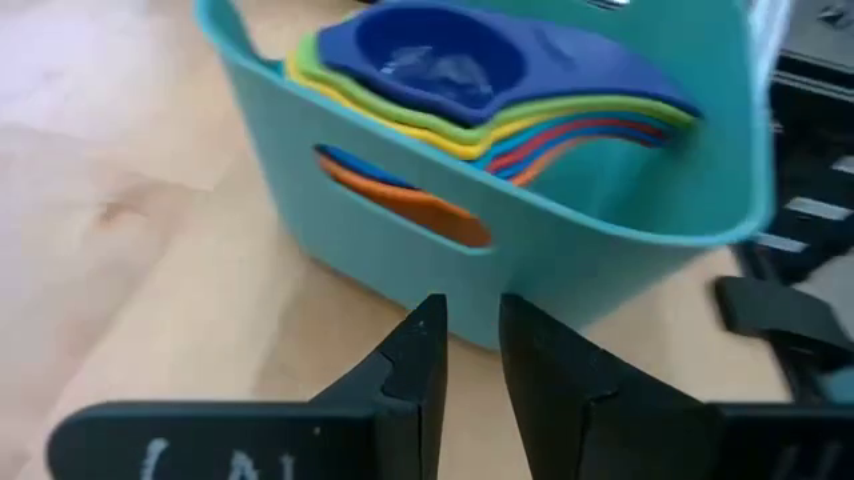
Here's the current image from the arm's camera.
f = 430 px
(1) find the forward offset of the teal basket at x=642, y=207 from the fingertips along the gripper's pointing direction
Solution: 4.5 centimetres
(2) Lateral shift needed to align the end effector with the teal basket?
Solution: 6.1 centimetres to the right
